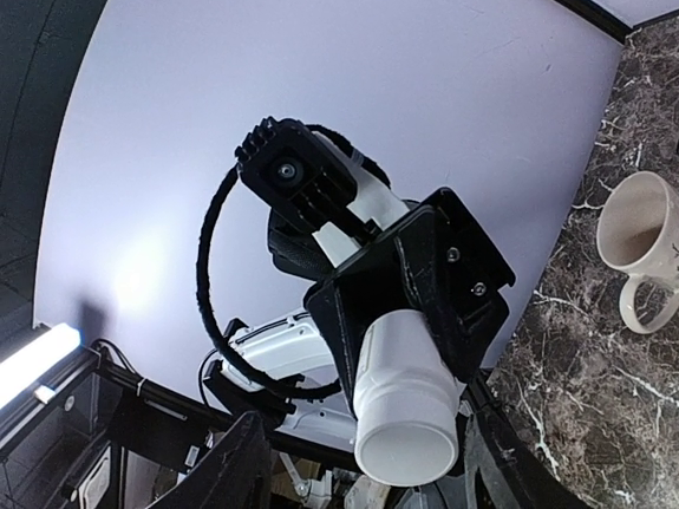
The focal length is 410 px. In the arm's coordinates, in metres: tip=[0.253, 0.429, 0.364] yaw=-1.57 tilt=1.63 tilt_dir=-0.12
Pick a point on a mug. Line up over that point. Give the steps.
Mug: pixel (667, 226)
Where the gripper would land: (392, 438)
Gap right in the image ≈ 0.092 m
Gap up in the image ≈ 0.176 m
Image right, in the arm's axes = (cos(yaw), sin(yaw)) = (cos(-1.57), sin(-1.57)) = (0.001, -1.000)
Image up, in the arm's axes = (-sin(yaw), cos(yaw)) = (1.000, 0.001)
Move = gap right · image right + gap up · image up = 0.092 · (0.001, -1.000) + 0.176 · (1.000, 0.001) = (0.176, -0.092) m
Goal = tip + move = (0.253, 0.429) + (0.176, -0.092) = (0.429, 0.337) m
Length of the move = √(0.176² + (-0.092)²) = 0.199 m
Lined up before moving (within 0.02 m)? 0.199 ≥ 0.02, so no
